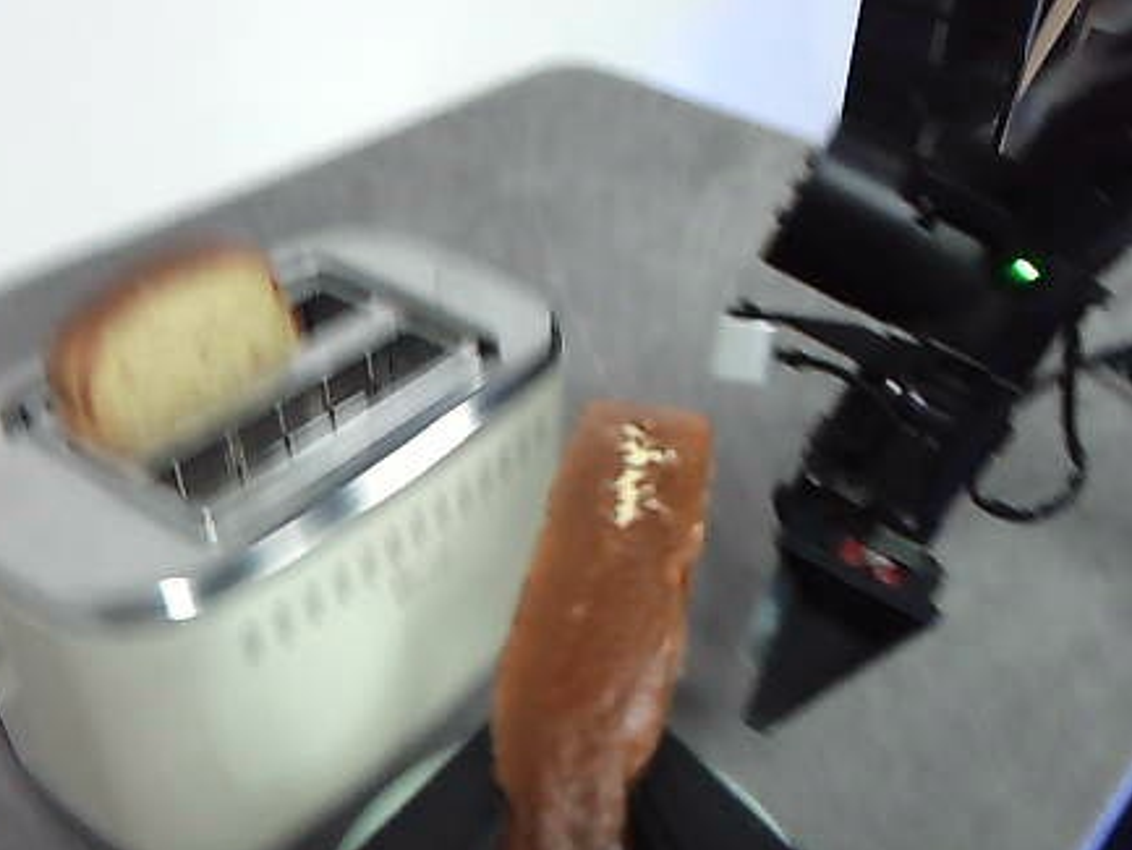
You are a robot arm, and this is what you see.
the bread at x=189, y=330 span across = 2.4 inches.
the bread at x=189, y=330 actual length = 3.9 inches.
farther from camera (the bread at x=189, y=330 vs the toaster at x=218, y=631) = The bread.
